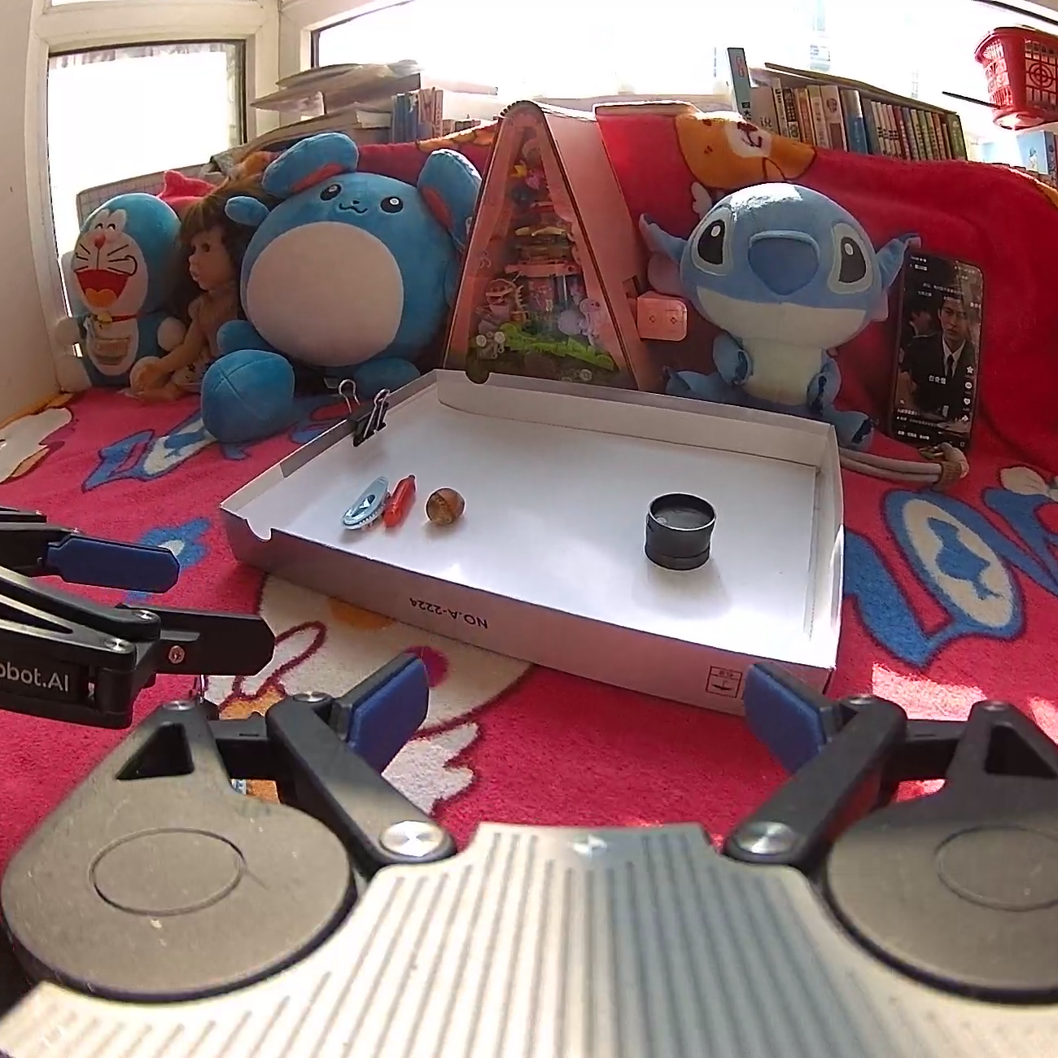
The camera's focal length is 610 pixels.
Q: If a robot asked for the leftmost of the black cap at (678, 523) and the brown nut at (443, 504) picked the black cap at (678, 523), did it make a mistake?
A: yes
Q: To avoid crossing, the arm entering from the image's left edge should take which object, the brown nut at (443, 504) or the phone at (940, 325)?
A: the brown nut
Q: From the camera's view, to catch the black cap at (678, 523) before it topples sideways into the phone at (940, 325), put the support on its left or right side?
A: right
